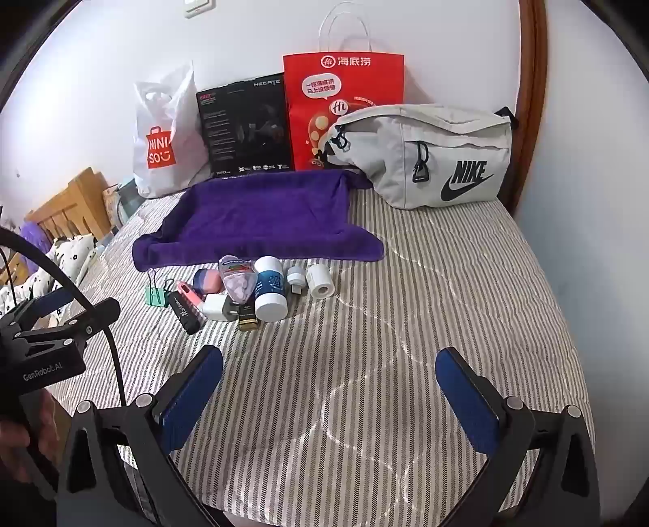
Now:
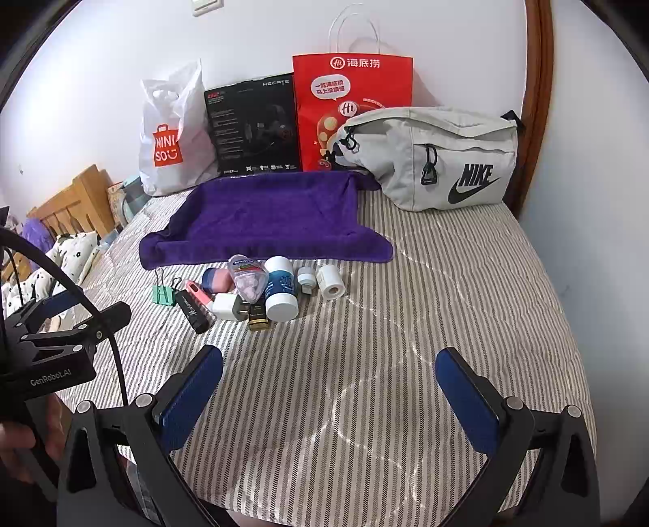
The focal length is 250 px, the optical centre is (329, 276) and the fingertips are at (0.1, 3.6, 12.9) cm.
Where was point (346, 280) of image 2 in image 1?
[336, 279]
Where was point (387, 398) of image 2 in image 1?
[376, 398]
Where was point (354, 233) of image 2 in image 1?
[345, 232]
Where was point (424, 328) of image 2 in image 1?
[415, 327]
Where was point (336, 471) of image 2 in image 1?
[325, 472]
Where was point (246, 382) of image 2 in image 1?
[236, 382]
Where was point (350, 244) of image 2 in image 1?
[340, 243]
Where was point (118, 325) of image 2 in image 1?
[107, 320]
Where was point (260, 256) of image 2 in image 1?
[250, 256]
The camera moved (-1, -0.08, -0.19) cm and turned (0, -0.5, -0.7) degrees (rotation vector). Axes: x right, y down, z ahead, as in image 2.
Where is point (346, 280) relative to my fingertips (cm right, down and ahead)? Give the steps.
Same point in image 1: (336, 279)
Lens distortion: small
Without the rotation = (336, 279) rotated by (0, 0.5, 0.7) degrees = (338, 279)
Shift in x = 338 - 346 = -8 px, too small to triangulate
Depth by eye ≈ 31.6 cm
Right of the camera = (x - centre x) * depth / focal length = (346 - 329) * 31.6 / 250 = 2.1 cm
Down from the camera = (y - centre y) * depth / focal length = (280 - 276) * 31.6 / 250 = 0.5 cm
Offset = (right, down, depth) - fingertips = (2.1, 0.5, 31.6) - (0.1, 3.6, 12.9) = (2.0, -3.1, 18.7) cm
Between the fingers? no
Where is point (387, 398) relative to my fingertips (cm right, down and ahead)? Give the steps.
Same point in image 1: (376, 398)
Lens distortion: too large to triangulate
Depth by eye ≈ 21.3 cm
Right of the camera ≈ 5.5 cm
Down from the camera ≈ 11.6 cm
Offset = (right, down, depth) - fingertips = (5.5, 11.6, 21.3) - (0.1, 3.6, 12.9) = (5.4, 8.0, 8.4) cm
Between the fingers? no
